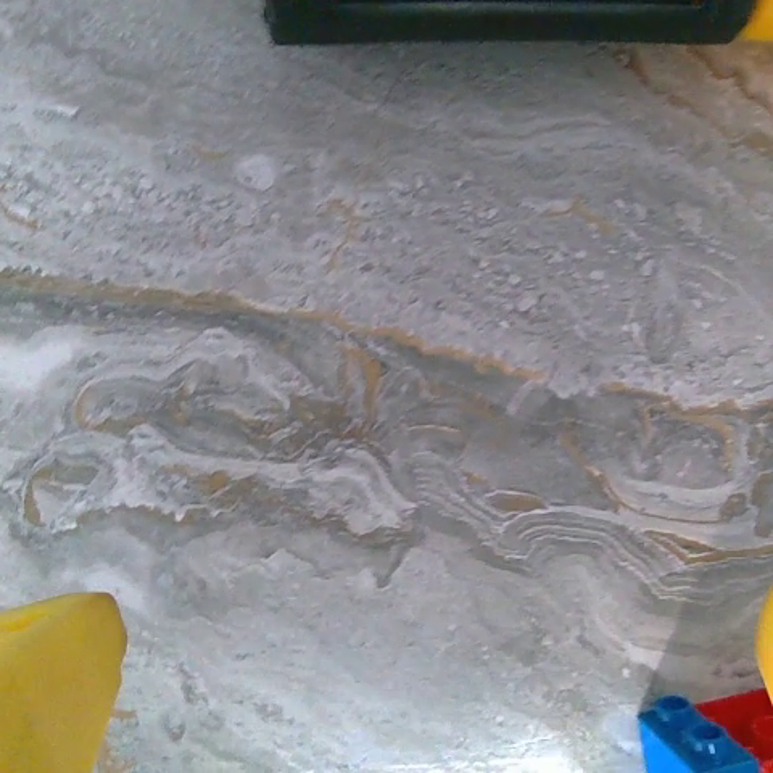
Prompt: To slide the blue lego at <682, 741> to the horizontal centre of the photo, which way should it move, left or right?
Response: Left.

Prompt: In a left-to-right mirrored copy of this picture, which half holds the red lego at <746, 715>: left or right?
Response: Left.

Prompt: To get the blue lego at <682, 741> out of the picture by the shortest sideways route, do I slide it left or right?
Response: Right.

